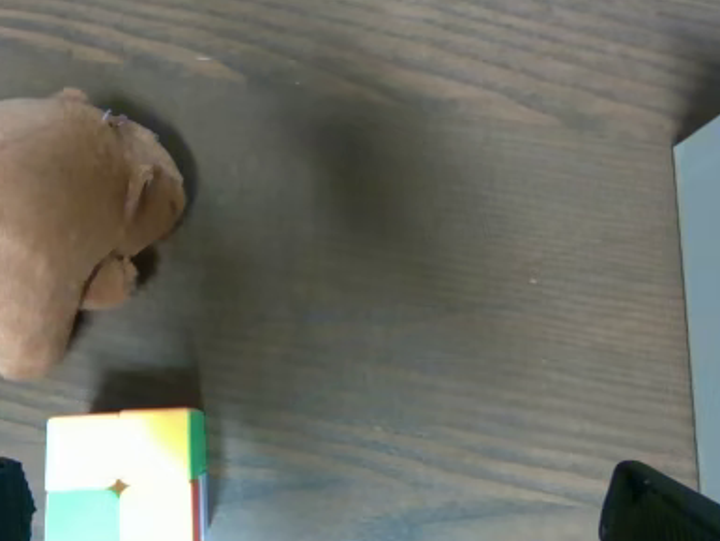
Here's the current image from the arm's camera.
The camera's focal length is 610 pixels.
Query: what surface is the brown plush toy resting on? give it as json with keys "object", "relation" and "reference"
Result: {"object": "brown plush toy", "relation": "on", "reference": "wooden surface"}
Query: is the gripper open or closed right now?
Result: it's open, with its two dark fingers wide apart at the bottom corners.
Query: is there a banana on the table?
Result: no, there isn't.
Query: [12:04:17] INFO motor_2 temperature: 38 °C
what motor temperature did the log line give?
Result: the log line gave motor 2's temperature as 38 °C.
Query: Compute the depth of the colour cube at pixel (126,483) in camera coordinates.
Result: ~19.8 cm
